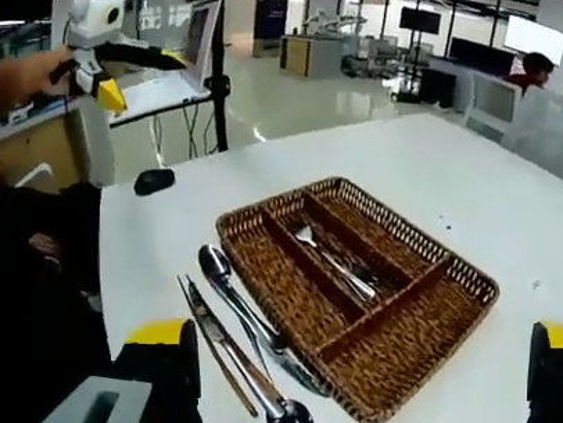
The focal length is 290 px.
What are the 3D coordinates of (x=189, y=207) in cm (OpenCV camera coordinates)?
(-18.4, -0.6, 56.2)

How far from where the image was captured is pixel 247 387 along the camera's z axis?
28.4 cm

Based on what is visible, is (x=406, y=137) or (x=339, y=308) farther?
(x=406, y=137)

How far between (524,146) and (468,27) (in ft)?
15.983

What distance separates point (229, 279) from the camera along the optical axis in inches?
16.36

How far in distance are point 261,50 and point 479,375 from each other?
21.570ft

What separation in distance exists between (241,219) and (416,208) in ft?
1.110

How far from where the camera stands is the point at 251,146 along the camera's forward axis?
77.6 centimetres

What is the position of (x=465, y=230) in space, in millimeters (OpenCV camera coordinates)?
(344, 41, 475)

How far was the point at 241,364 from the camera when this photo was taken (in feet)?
1.014

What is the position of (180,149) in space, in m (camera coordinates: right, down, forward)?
(-0.967, -0.558, 2.607)

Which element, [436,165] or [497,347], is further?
[436,165]

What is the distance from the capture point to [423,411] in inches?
9.35

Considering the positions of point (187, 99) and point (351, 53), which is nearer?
point (187, 99)

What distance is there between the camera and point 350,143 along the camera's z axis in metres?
0.795

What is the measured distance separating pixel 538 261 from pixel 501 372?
0.902 ft

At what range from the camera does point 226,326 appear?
1.157 feet

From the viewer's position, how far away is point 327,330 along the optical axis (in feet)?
1.101

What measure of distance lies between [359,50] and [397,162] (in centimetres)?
518.7

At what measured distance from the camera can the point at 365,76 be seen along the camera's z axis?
4.951 metres

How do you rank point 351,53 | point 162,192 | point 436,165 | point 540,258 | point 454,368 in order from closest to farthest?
point 454,368
point 540,258
point 162,192
point 436,165
point 351,53

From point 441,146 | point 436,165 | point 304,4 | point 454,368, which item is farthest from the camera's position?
point 304,4

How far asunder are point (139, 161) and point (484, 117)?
2835mm
